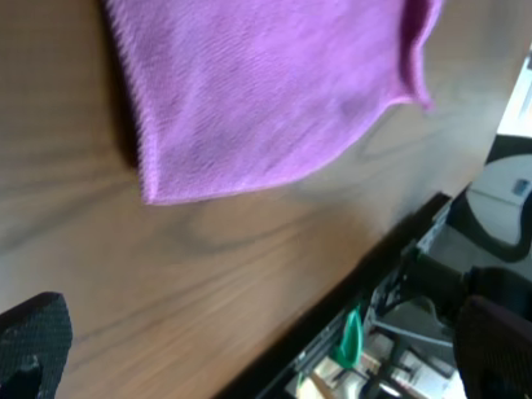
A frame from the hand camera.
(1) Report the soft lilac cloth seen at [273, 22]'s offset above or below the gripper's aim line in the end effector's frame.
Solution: Up: 0.046 m.
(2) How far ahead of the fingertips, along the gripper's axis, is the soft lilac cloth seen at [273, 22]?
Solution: About 0.137 m.
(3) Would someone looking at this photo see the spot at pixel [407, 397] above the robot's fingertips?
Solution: No.
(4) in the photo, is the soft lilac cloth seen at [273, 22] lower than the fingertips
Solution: No.
